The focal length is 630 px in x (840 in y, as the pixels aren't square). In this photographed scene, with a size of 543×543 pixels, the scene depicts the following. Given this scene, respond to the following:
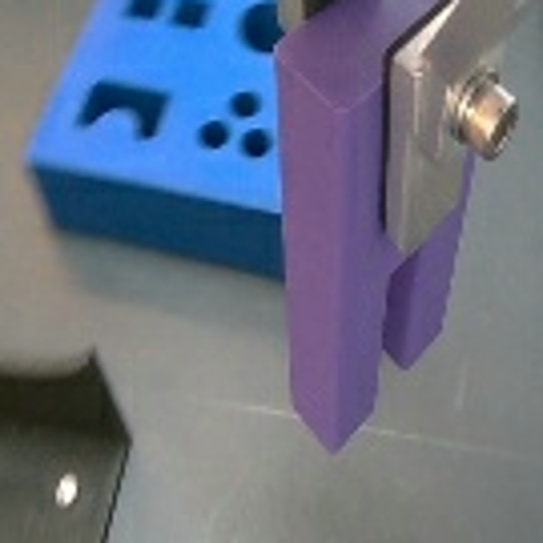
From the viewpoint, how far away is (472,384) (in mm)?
358

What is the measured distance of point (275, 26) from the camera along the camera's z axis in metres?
0.46

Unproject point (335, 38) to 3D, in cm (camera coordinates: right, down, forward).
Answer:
(1.3, -3.6, 13.0)

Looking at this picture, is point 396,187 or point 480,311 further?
point 480,311

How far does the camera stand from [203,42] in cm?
42.7

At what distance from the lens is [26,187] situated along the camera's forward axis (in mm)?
445

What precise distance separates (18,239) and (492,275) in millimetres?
307

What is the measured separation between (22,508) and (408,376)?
0.21 metres

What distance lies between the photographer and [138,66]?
0.42 meters

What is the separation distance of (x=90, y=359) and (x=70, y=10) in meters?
0.31

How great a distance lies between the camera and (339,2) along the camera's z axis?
136 millimetres

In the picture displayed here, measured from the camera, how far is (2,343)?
15.42 inches

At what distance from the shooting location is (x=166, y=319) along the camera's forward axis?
0.39 metres

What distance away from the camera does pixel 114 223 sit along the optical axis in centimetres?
40.6

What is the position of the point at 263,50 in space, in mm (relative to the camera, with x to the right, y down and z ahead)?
(-5, -122, 467)

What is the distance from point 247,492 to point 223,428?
1.26 inches

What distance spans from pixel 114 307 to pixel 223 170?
9.4 cm

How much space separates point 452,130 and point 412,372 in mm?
260

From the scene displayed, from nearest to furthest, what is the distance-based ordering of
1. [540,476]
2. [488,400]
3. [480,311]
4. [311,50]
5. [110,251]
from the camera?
[311,50]
[540,476]
[488,400]
[480,311]
[110,251]

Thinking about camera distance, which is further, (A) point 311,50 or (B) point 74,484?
(B) point 74,484

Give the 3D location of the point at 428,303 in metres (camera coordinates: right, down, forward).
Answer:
(0.049, 0.008, 0.193)

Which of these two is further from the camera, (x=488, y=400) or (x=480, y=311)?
(x=480, y=311)

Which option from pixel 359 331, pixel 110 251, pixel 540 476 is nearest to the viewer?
pixel 359 331
